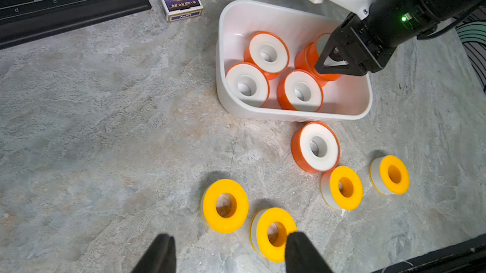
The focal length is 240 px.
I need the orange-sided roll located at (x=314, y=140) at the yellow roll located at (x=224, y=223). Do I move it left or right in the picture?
left
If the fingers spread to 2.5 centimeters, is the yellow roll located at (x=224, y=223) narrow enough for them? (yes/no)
no
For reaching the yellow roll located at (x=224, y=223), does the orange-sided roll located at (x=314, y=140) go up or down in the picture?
down
